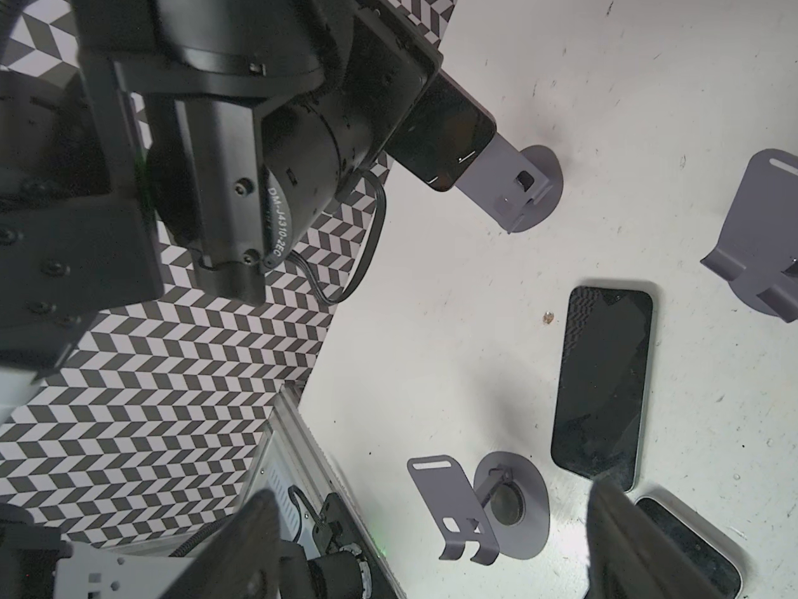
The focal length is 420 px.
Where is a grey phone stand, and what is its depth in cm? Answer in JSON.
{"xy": [516, 500], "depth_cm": 38.1}
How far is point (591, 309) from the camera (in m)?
0.363
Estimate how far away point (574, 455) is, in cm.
35.4
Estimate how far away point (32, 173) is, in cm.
11.4
